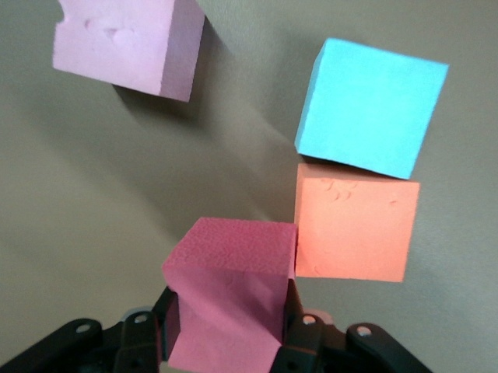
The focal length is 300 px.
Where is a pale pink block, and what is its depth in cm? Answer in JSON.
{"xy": [135, 44], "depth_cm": 15.7}
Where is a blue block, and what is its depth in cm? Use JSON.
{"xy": [372, 97], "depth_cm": 15.2}
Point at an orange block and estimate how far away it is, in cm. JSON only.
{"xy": [355, 215], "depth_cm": 16.6}
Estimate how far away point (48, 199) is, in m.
0.248
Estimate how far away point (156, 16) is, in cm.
15.3
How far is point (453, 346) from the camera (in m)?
0.242
